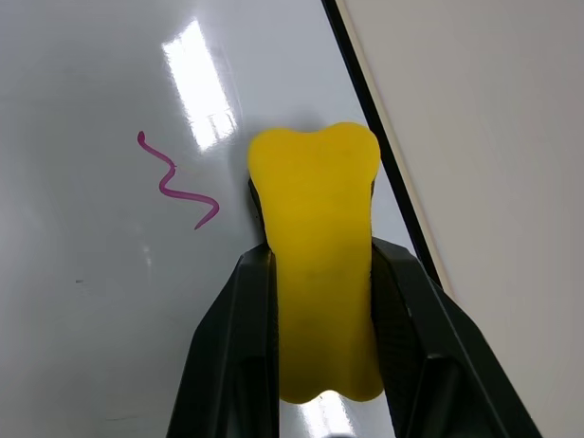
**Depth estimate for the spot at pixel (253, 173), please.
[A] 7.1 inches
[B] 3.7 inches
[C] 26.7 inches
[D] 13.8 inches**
[B] 3.7 inches

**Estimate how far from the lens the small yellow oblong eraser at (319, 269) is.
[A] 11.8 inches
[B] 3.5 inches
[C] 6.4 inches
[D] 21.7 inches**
[B] 3.5 inches

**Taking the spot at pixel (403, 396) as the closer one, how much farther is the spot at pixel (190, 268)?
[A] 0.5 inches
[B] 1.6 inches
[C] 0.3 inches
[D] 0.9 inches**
[B] 1.6 inches

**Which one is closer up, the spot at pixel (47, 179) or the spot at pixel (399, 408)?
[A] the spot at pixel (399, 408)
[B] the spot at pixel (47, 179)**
[A] the spot at pixel (399, 408)

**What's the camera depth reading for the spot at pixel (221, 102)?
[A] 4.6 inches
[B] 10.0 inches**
[A] 4.6 inches

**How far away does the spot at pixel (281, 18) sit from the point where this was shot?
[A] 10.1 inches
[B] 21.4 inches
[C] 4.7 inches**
[C] 4.7 inches

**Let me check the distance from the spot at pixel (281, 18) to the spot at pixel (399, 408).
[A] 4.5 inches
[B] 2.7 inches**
[A] 4.5 inches

